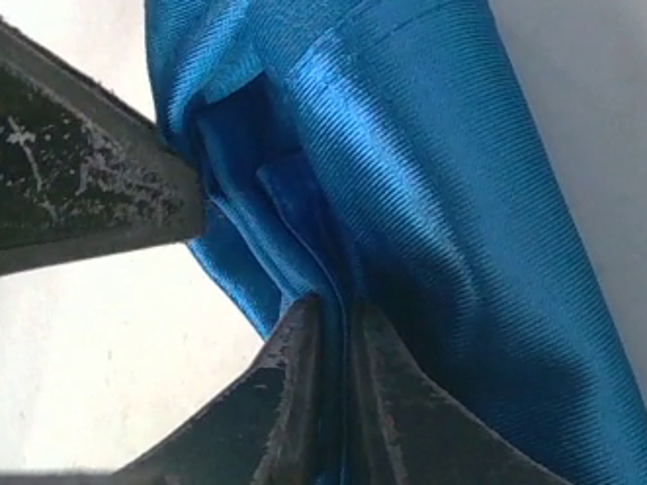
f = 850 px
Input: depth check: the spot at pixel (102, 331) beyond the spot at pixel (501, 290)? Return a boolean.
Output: true
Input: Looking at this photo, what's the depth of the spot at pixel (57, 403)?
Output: about 10.8 inches
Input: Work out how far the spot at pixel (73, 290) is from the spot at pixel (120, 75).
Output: about 2.7 inches
